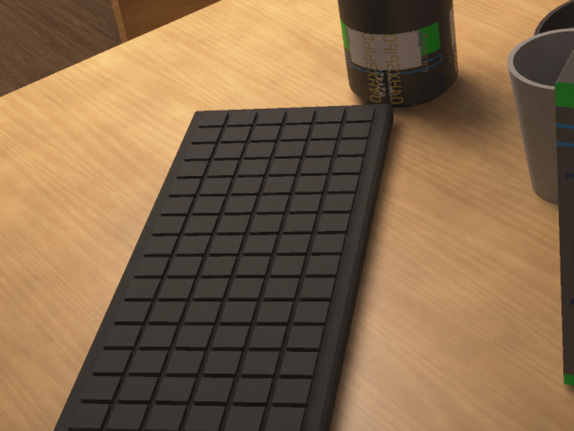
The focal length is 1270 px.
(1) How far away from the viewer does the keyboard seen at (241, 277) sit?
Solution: 67.1 centimetres
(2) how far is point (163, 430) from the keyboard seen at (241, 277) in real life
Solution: 11.5 centimetres
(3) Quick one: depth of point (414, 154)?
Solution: 77.1 centimetres
